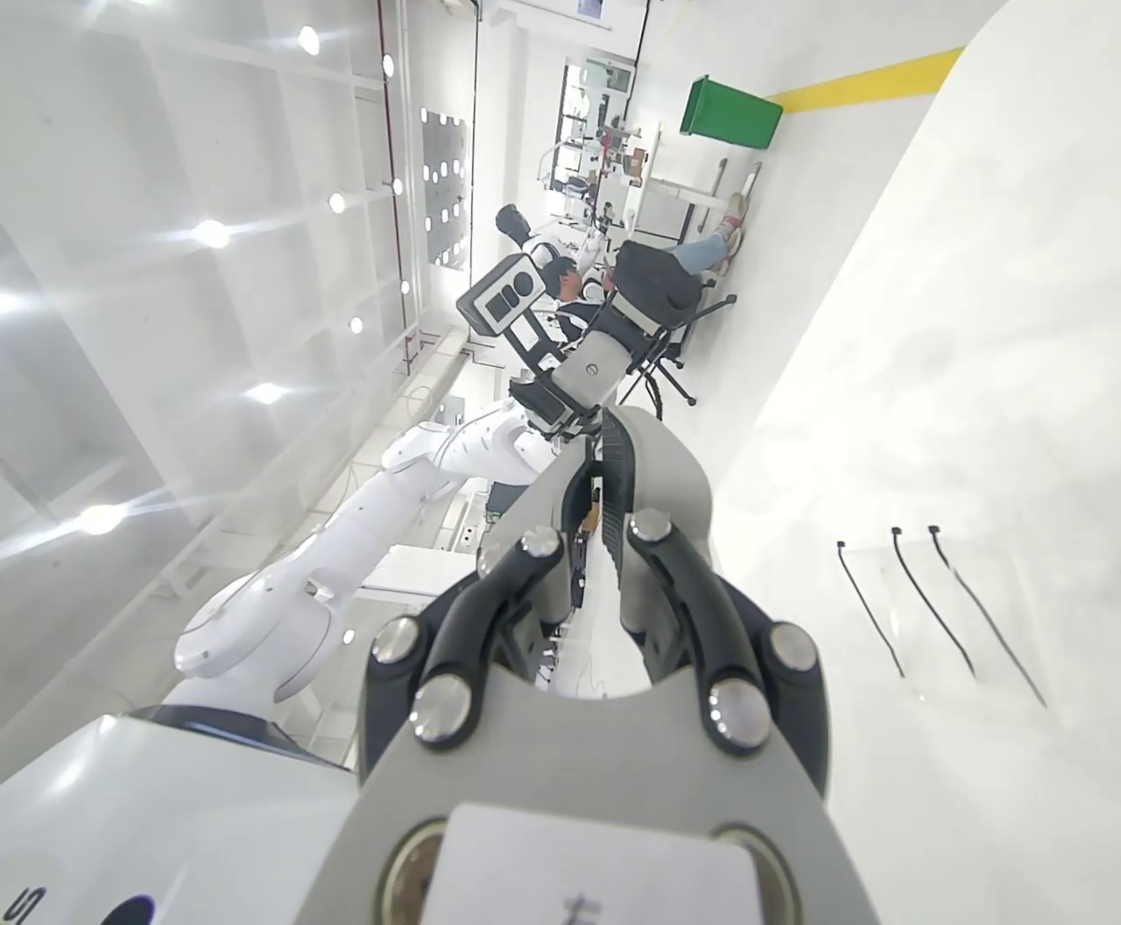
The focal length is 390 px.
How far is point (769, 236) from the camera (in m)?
1.99
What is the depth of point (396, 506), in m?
0.56
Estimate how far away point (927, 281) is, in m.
0.32
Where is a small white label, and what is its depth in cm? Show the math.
Location: (508, 865)
Opposite edges: (437, 864), (752, 864)
Span in pixels = 752 - 437 = 315 px
True span ≈ 3.7 cm
Depth = focal length · true span / span in pixels = 390 · 3.7 / 315 = 4.6 cm
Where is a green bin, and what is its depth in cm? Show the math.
Location: (725, 114)
Opposite edges: (687, 102), (774, 134)
Span in pixels = √((774 - 687)² + (134 - 102)²) = 93 px
True span ≈ 49.4 cm
Depth = focal length · true span / span in pixels = 390 · 49.4 / 93 = 207.2 cm
